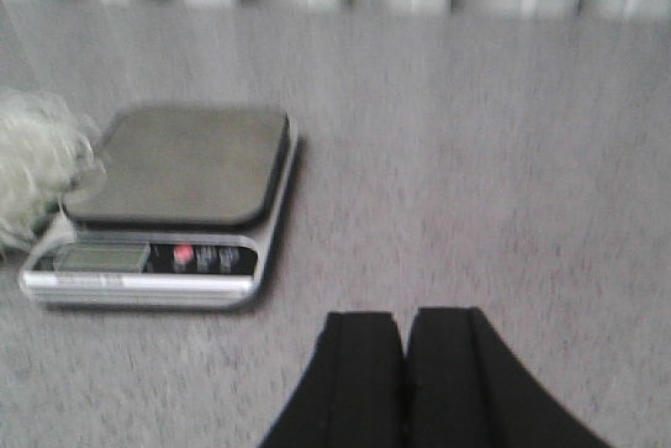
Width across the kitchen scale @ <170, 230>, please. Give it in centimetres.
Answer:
~14.3cm
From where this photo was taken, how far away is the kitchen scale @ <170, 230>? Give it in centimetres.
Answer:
~40.8cm
